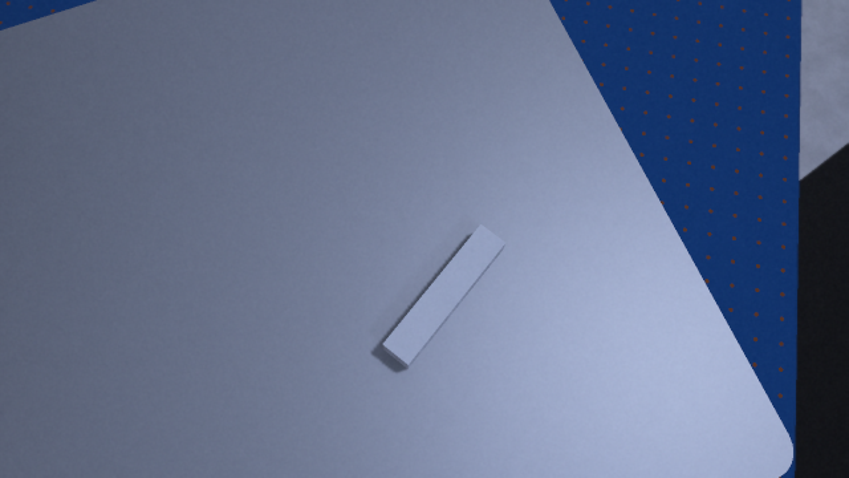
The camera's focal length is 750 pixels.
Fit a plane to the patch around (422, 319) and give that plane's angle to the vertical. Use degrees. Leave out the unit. 90
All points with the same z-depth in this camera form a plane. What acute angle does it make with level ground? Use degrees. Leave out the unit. 19
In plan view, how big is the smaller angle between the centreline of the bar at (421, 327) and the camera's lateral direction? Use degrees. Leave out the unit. 52
